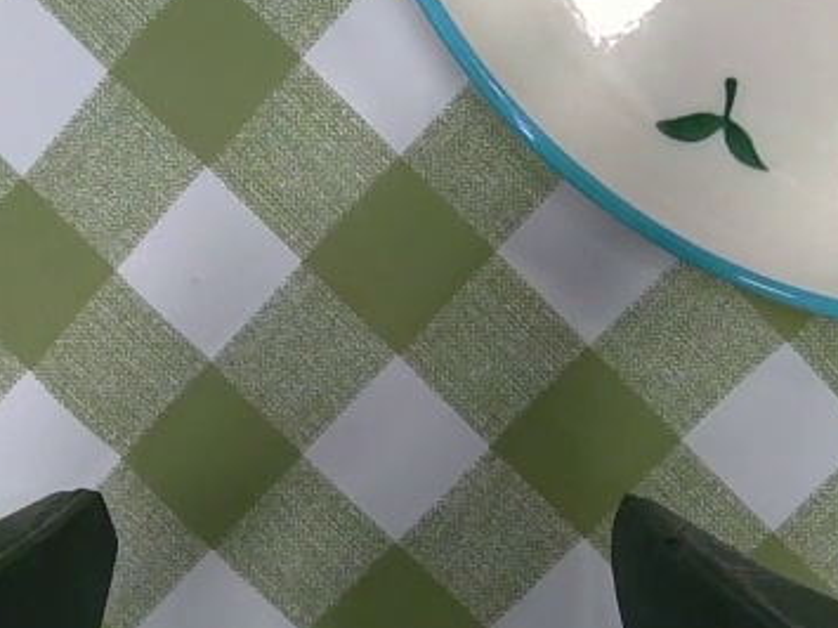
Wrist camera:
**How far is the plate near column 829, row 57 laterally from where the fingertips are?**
Right: 7.5 cm.

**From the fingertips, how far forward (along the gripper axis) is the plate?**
Roughly 5.6 cm.

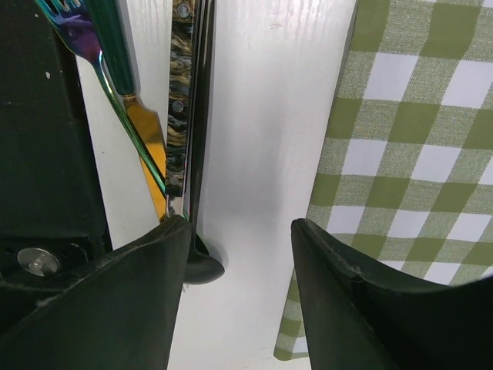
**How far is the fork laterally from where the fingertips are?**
Left: 8.3 cm.

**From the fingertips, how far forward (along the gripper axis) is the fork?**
Roughly 7.3 cm.

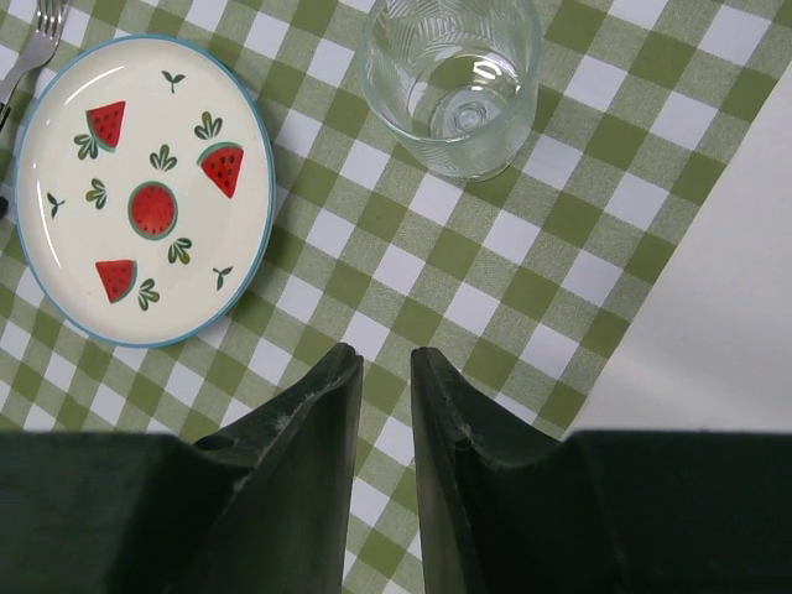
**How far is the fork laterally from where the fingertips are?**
Left: 25.8 cm.

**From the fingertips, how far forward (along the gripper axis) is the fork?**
Roughly 28.8 cm.

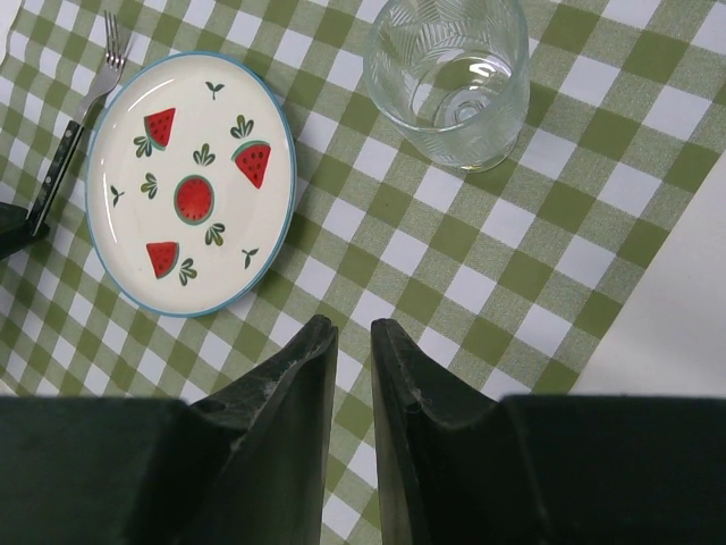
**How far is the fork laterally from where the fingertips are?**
Left: 22.7 cm.

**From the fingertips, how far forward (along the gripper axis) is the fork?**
Roughly 30.5 cm.

